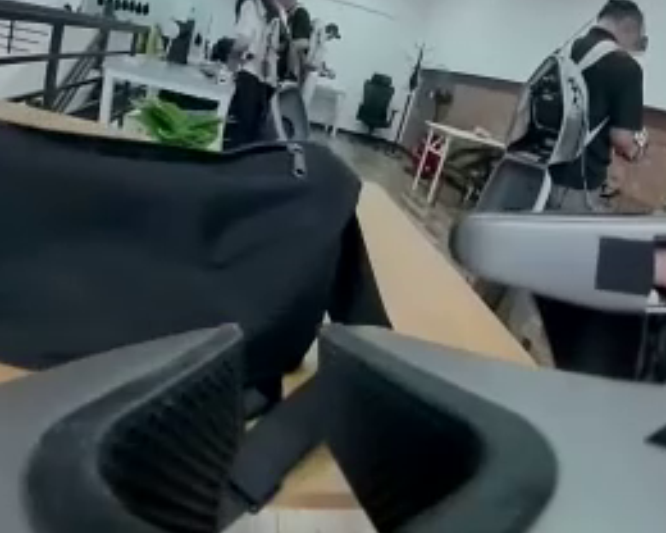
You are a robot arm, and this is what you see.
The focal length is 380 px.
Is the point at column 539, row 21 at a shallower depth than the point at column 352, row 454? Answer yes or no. No
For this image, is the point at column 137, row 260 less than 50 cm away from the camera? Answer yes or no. Yes
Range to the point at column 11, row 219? Approximately 22.1 cm.
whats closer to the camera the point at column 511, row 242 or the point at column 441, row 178 The point at column 511, row 242 sits closer.
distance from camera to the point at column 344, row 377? Approximately 10.2 cm.
